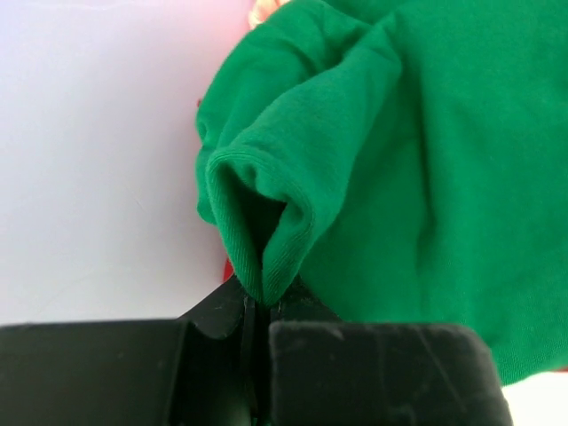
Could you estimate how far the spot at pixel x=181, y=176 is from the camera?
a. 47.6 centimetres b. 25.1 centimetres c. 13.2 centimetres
b. 25.1 centimetres
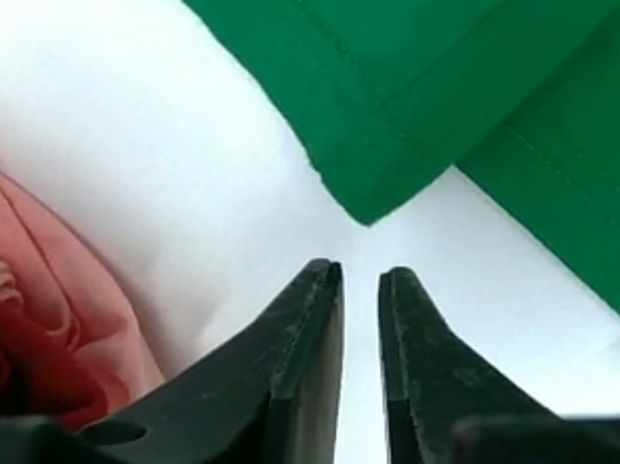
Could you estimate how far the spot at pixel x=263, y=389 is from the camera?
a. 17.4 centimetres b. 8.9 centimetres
b. 8.9 centimetres
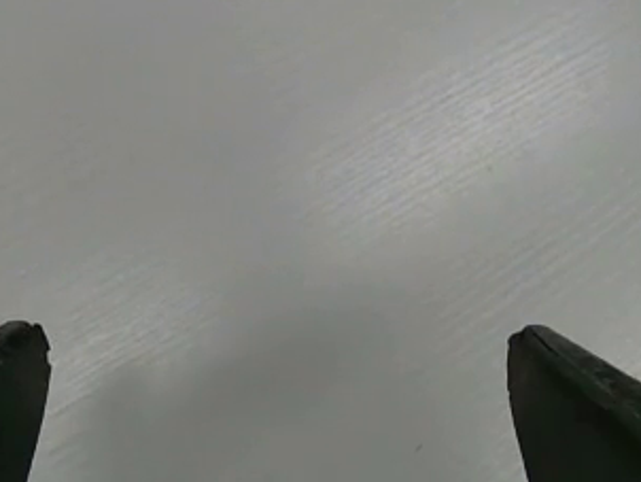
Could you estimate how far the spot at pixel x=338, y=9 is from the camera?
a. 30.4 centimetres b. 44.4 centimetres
a. 30.4 centimetres
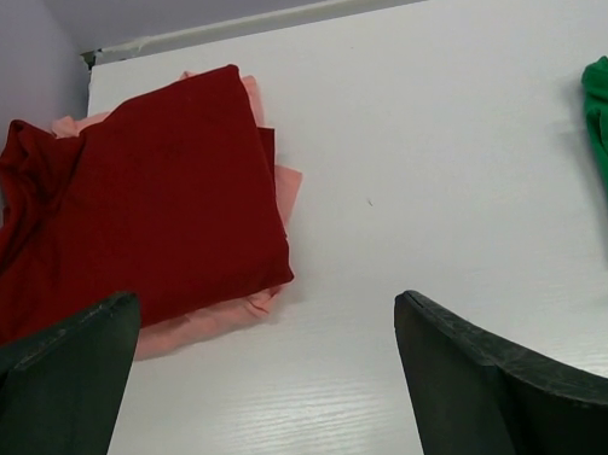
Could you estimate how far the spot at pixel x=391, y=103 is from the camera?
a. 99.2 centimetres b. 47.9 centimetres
b. 47.9 centimetres
